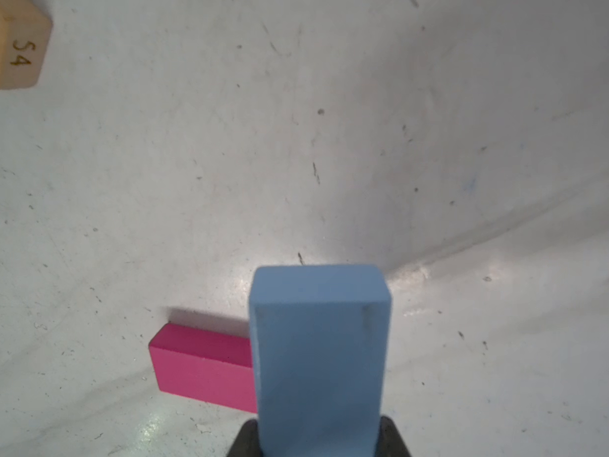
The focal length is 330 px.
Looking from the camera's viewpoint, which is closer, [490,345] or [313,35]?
[313,35]

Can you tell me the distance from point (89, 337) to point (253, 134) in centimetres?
14.3

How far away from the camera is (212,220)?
12.9 centimetres

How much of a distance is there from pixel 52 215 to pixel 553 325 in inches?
7.90

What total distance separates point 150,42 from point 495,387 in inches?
6.58

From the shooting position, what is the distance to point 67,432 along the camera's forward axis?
0.754ft

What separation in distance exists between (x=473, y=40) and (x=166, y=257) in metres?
0.128

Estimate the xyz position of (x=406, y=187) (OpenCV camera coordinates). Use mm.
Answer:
(32, -12, 105)

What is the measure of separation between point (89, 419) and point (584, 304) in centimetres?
27.1

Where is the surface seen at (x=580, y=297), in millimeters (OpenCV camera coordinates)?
(91, 21, 103)

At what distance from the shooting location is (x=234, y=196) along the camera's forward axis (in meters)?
0.122

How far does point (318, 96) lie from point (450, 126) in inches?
1.55

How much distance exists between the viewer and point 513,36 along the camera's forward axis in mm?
84

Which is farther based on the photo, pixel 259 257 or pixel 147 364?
pixel 147 364

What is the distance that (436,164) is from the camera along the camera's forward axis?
0.100 meters

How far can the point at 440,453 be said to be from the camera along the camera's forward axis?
14.8 centimetres

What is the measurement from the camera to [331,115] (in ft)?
0.338

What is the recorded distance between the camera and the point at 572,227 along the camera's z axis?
0.096m

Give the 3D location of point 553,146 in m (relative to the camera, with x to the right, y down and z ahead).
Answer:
(0.069, -0.021, 0.090)

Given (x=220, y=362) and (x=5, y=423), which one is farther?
(x=5, y=423)

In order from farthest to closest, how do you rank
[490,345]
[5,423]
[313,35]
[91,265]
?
[5,423]
[91,265]
[490,345]
[313,35]

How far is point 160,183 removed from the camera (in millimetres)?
128

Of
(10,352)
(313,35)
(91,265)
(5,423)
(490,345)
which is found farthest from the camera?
(5,423)
